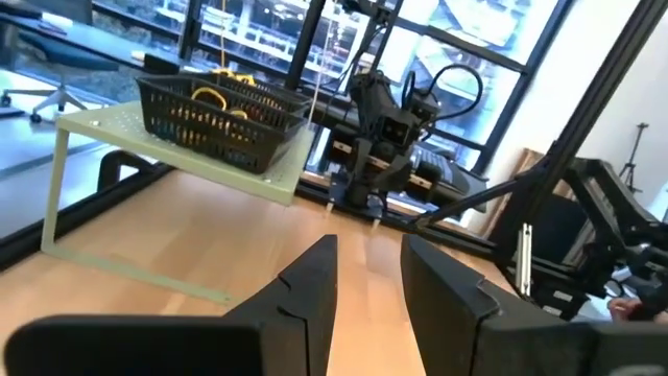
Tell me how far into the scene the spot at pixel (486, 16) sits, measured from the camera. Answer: 3106 mm, roughly.
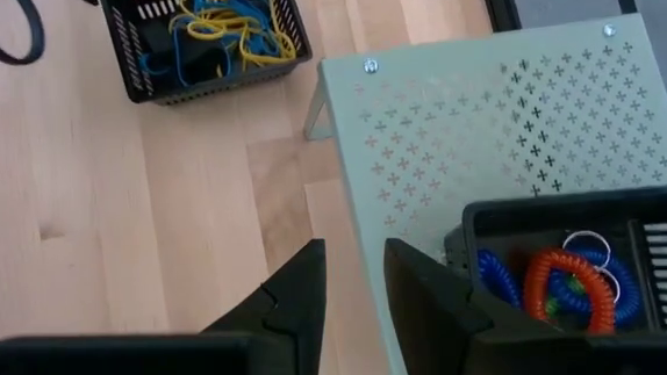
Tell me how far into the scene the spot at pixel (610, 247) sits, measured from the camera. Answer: 235 mm, roughly.
